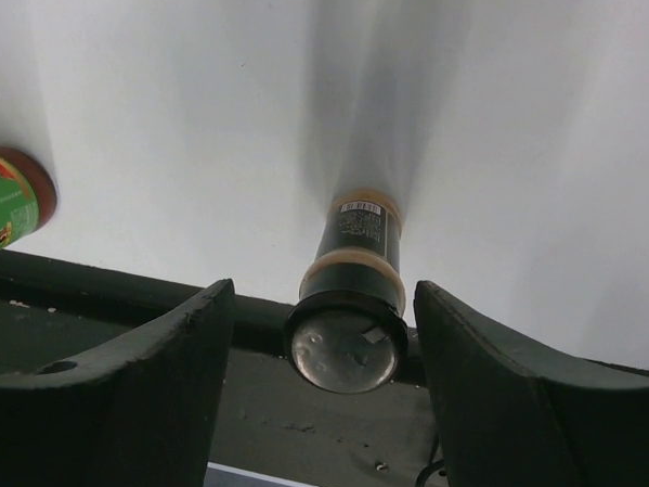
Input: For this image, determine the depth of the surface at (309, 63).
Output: That's 19.6cm.
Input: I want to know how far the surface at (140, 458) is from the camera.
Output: Estimated at 7.6cm.
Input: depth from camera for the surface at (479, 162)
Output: Its depth is about 20.2cm.
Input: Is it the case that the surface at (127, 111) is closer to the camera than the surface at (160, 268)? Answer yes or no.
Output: yes
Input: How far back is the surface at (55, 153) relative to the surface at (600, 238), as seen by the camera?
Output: Just about 3.1cm.
